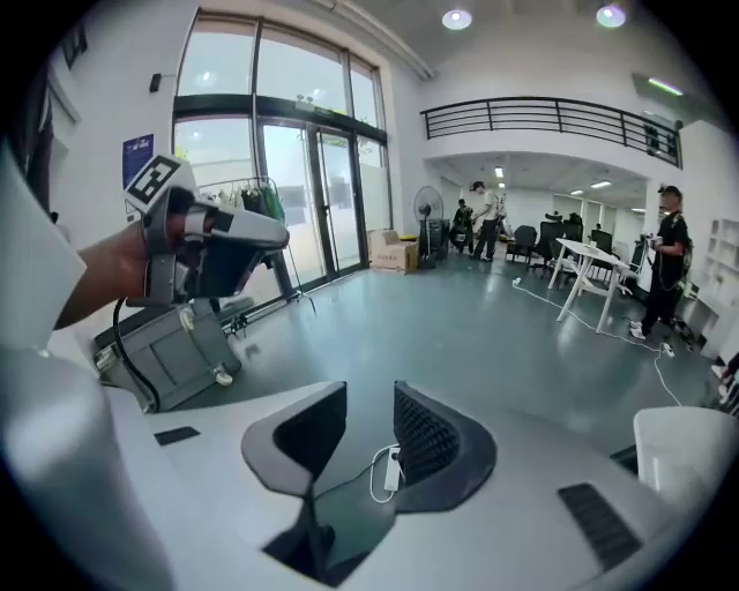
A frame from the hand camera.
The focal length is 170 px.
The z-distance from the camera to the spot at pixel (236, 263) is 14.6 cm.
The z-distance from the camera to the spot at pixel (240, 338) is 152.7 cm.
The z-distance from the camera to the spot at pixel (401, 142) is 277.5 cm.
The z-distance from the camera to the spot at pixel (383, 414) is 82.3 cm.
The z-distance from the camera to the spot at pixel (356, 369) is 113.5 cm.
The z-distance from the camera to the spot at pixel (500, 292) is 197.0 cm.
